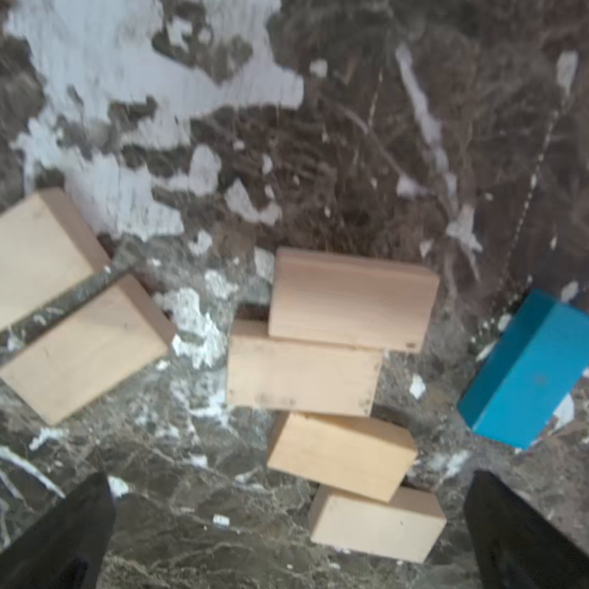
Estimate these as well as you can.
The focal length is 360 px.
The depth of the teal rectangular block at (533, 369) is 15 cm.
The estimated distance from the teal rectangular block at (533, 369) to the loose column at (304, 375) is 9 cm.
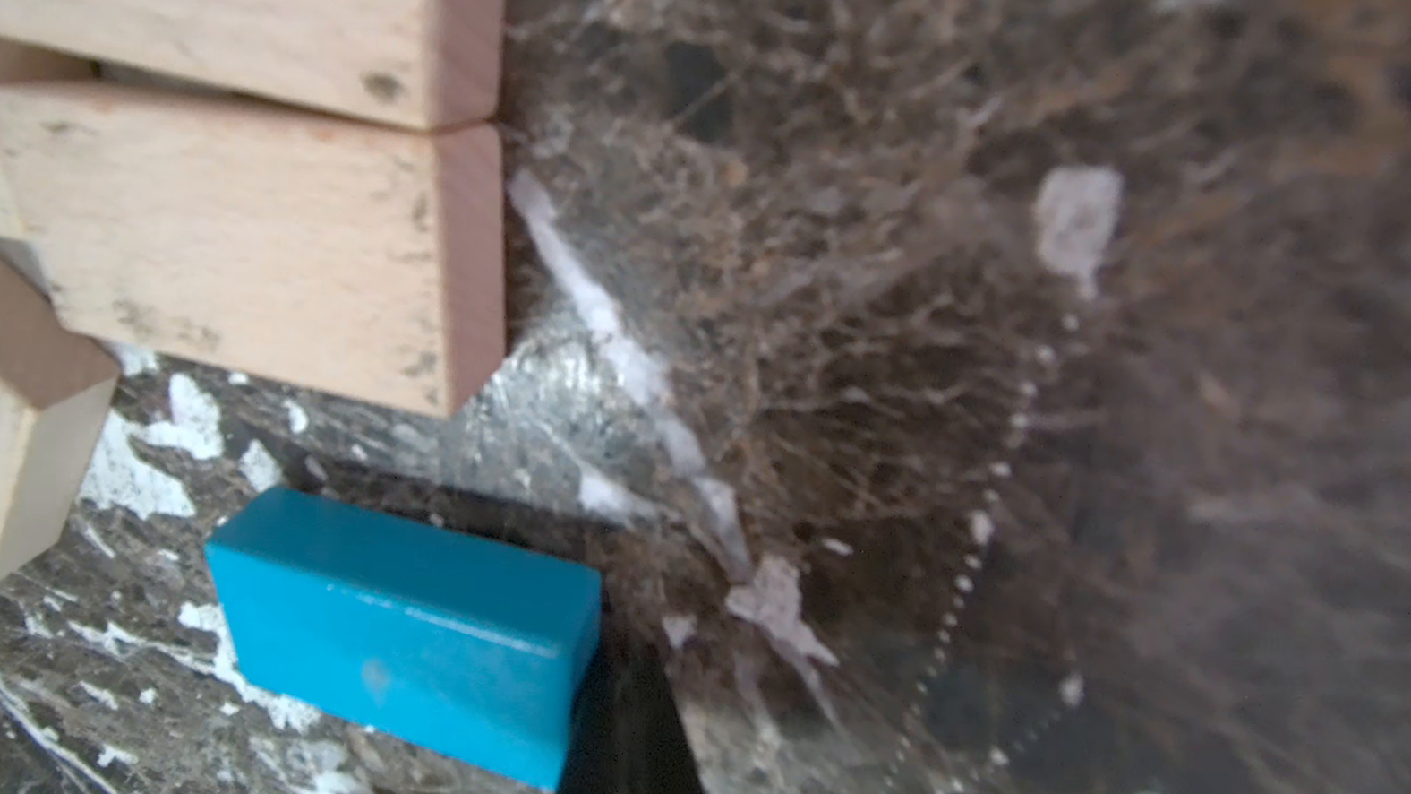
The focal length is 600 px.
The depth of the teal rectangular block at (401, 629) is 8 cm.
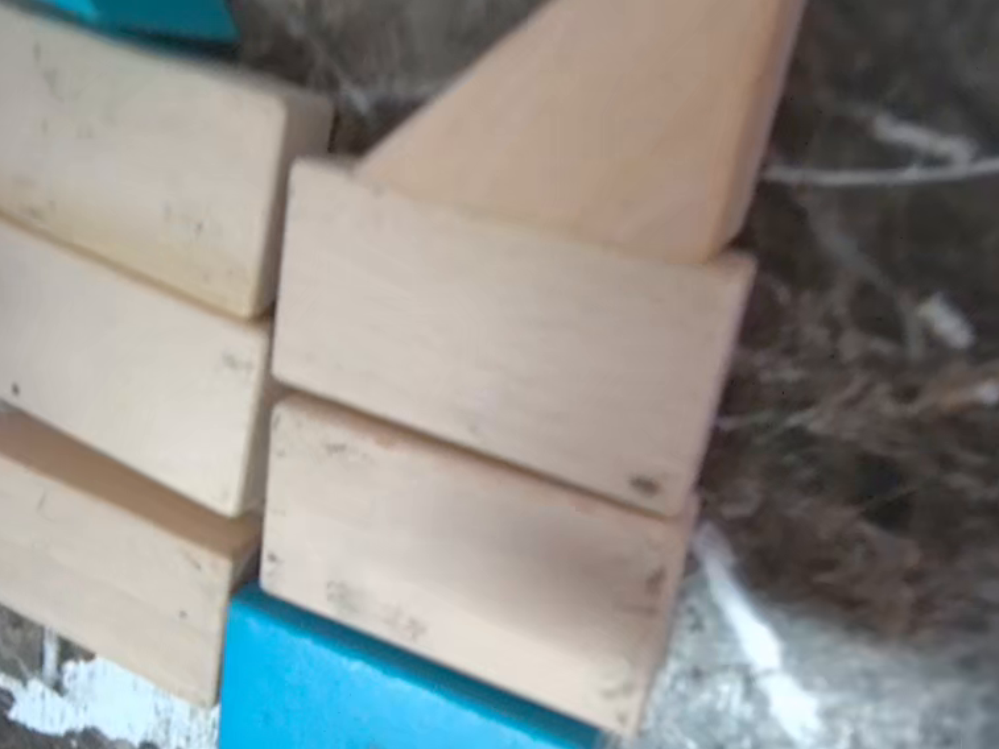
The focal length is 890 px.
The depth of the wooden block at (285, 430) is 13 cm.
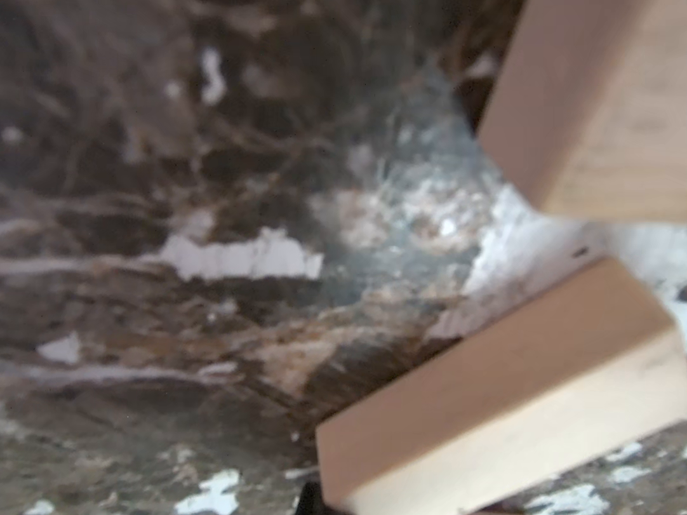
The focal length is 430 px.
The depth of the tilted tan block at (503, 399) is 7 cm.
